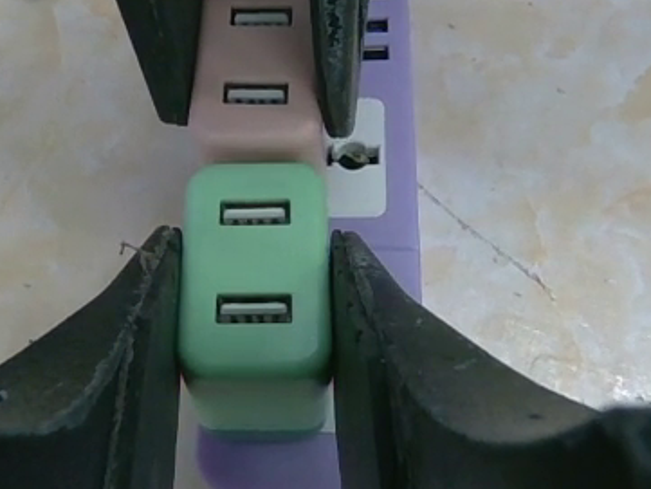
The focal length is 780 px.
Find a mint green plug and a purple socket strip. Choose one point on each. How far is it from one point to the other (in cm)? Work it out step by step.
Mint green plug: at (253, 334), depth ≈ 12.5 cm
Purple socket strip: at (275, 475), depth ≈ 15.5 cm
Gap across the image ≈ 3.6 cm
Depth gap = 15.5 - 12.5 = 3.0 cm
Straight-line distance = √(gap across the image² + depth gap²) = √(3.6² + 3.0²) = 4.7 cm
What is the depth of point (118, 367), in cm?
8.5
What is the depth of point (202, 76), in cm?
15.0
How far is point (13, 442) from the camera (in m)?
0.04
